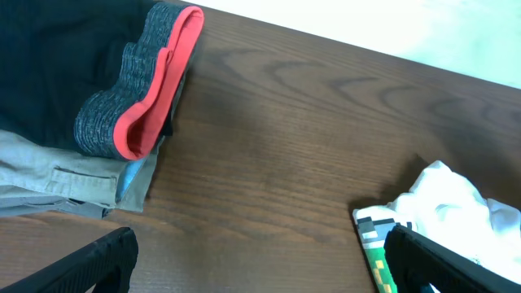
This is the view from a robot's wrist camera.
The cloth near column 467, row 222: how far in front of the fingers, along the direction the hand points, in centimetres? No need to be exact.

About 19 centimetres.

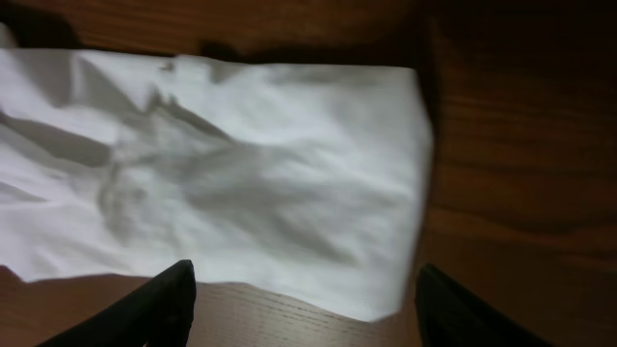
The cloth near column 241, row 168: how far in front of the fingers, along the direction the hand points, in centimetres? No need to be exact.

About 12 centimetres.

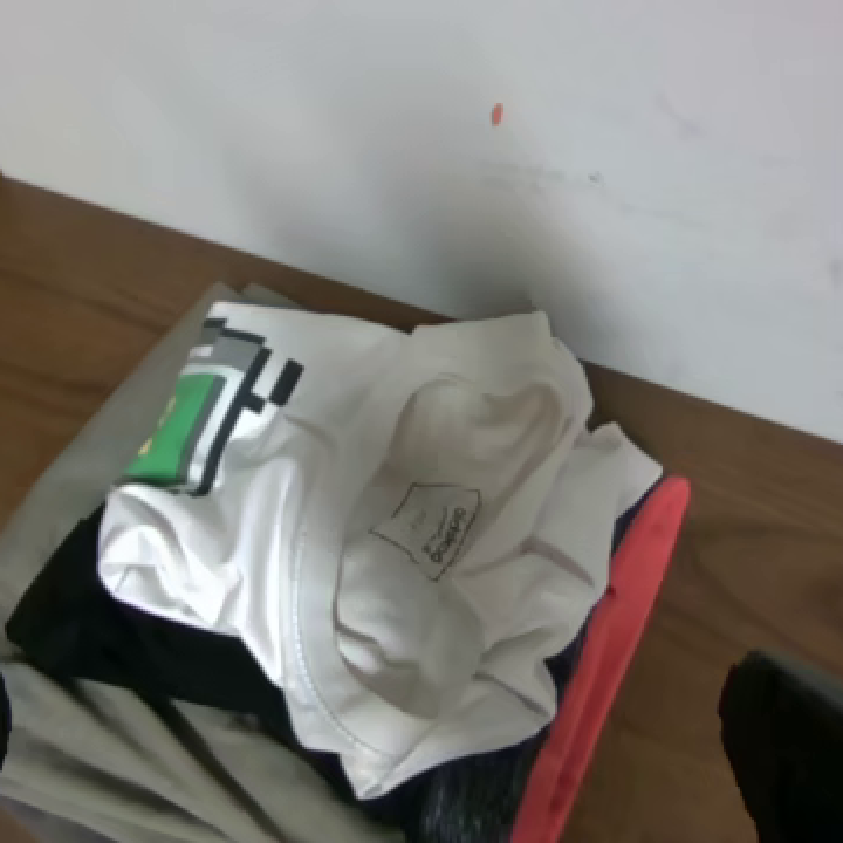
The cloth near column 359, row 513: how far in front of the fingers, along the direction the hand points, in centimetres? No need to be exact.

About 22 centimetres.

